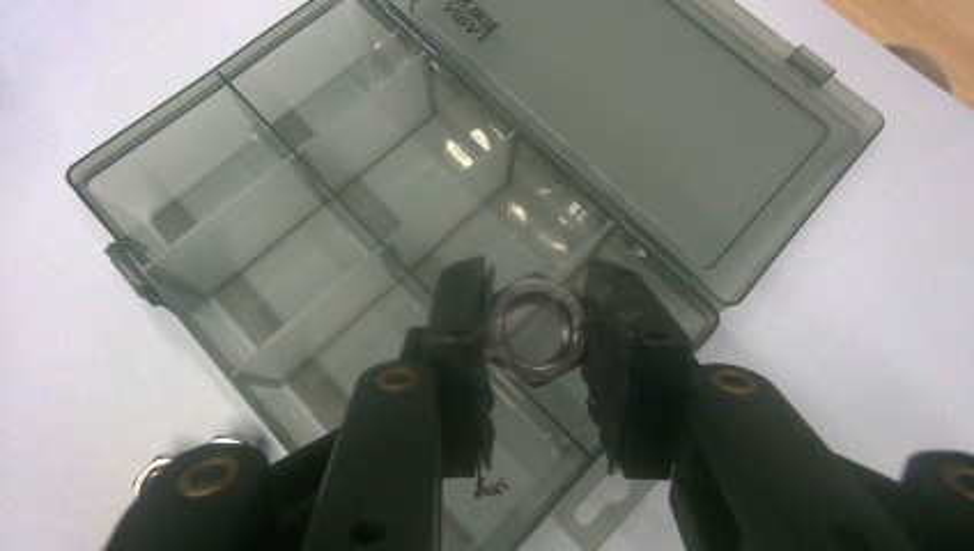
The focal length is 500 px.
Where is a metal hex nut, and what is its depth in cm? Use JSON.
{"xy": [563, 354], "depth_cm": 10.1}
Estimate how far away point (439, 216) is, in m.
0.188
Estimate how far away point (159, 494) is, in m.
0.053
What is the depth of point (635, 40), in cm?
23.8
